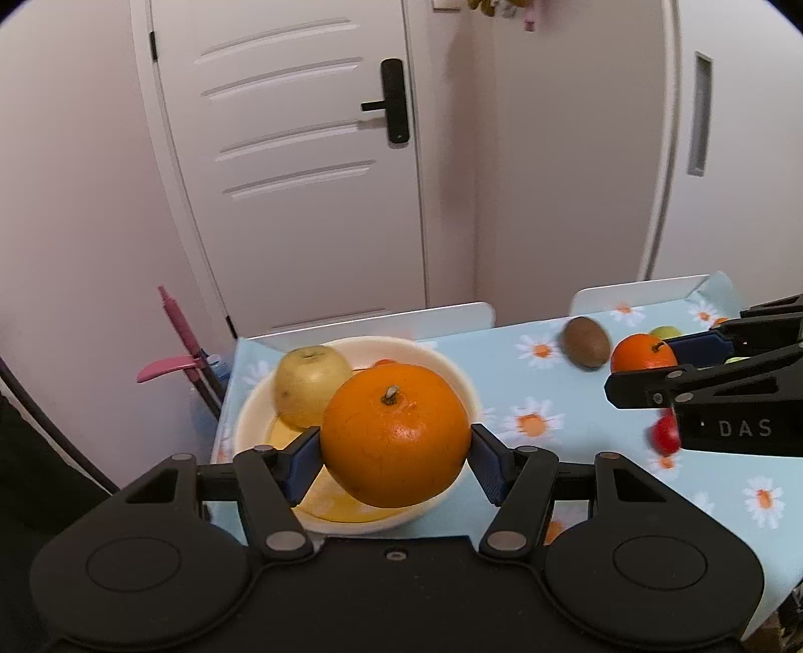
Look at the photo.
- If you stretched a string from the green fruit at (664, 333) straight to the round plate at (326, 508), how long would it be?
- 0.361 metres.
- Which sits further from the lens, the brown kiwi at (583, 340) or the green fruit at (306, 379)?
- The brown kiwi.
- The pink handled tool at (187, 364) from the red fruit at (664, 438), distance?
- 0.590 metres.
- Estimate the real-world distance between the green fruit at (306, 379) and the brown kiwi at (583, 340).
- 0.271 metres.
